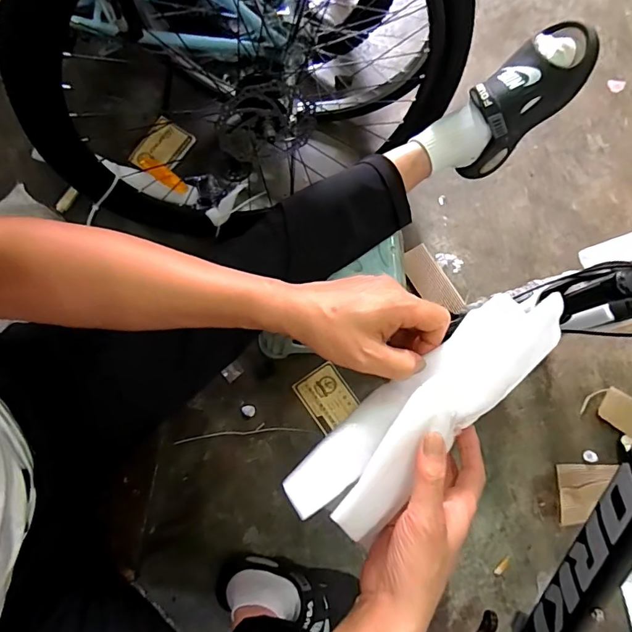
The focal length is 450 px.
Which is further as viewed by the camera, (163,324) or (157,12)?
(157,12)

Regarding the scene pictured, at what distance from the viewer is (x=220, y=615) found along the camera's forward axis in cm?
78.9

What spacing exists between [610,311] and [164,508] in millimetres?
818

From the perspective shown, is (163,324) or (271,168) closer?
(163,324)

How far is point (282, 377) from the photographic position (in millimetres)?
904

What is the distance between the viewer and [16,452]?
42.8 cm

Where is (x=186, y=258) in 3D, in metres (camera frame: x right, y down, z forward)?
(-0.108, -0.048, 0.378)

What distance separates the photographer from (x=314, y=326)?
0.347 meters

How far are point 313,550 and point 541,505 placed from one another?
1.441ft

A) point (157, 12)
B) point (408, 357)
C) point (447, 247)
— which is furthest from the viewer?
point (447, 247)

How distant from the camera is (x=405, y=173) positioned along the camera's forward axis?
2.320 feet

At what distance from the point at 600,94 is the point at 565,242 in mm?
442

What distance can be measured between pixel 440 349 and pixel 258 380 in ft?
1.903

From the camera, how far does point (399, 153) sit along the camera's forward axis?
722mm

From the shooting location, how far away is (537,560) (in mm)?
822

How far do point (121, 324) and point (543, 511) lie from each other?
0.836 meters

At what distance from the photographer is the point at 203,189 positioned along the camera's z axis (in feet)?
3.155

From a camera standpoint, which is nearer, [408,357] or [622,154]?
[408,357]

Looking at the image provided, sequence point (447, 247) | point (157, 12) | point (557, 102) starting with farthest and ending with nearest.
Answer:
point (447, 247) → point (157, 12) → point (557, 102)

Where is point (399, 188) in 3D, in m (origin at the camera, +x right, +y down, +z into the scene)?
(0.130, -0.200, 0.708)

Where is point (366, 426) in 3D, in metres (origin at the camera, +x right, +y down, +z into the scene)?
(0.040, 0.088, 0.359)

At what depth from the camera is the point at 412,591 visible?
1.050 ft

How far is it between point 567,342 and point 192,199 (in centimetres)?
83.5
